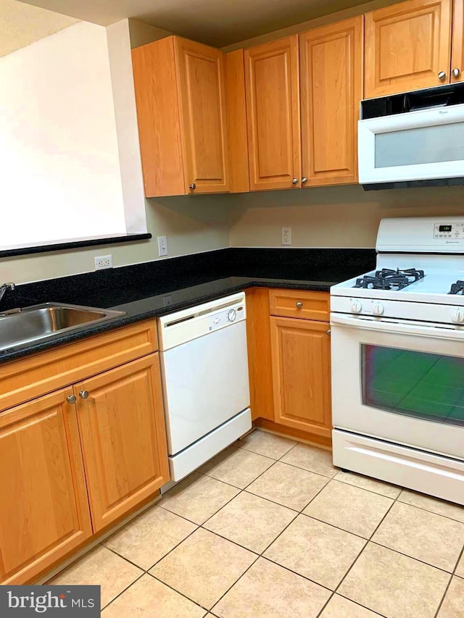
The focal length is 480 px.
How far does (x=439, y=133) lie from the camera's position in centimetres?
209

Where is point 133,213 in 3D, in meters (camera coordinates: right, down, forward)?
(-0.57, -0.56, 2.77)

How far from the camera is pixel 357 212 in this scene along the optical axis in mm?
2727

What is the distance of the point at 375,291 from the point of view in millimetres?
2055

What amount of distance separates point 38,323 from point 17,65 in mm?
2351

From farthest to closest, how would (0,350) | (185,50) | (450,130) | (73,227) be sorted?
(73,227) > (185,50) > (450,130) > (0,350)

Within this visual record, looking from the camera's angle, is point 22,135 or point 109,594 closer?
point 109,594

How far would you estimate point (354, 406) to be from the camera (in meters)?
2.23

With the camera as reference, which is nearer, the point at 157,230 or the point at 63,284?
the point at 63,284

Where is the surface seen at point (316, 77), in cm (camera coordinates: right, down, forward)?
(43, -117, 242)

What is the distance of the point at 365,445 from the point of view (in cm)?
225

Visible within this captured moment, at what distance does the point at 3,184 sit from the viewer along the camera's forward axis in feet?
12.2

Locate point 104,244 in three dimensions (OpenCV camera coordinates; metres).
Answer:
(-0.68, -0.34, 2.53)

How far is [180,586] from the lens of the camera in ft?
5.61

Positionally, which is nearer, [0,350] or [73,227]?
[0,350]

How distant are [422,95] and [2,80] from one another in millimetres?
3061

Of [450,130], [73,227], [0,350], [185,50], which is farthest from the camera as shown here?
[73,227]

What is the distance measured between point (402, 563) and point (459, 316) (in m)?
0.94

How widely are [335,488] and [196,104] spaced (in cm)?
207

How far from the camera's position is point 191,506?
2.18 meters

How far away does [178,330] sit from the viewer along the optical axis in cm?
209

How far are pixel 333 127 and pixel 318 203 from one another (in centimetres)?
53

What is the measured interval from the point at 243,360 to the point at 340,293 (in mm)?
660
